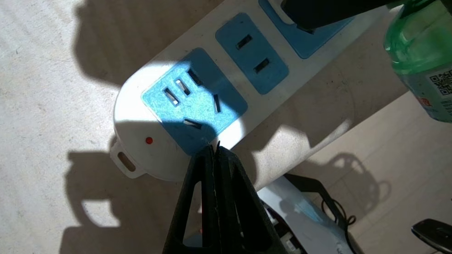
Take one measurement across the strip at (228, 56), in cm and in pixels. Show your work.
Real span ≈ 5.7 cm
Edge pixels: (199, 21), (273, 112)
Apparent span = √((273 − 199)² + (112 − 21)²) = 117 px
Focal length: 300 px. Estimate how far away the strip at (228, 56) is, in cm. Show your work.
Distance from the camera = focal length × real span ÷ apparent span = 300 × 5.7 ÷ 117 = 14.6 cm
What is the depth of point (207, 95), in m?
0.141
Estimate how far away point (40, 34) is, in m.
0.152
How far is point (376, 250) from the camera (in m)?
0.994
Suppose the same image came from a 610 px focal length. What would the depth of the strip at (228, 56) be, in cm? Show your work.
Distance from the camera = focal length × real span ÷ apparent span = 610 × 5.7 ÷ 117 = 29.7 cm
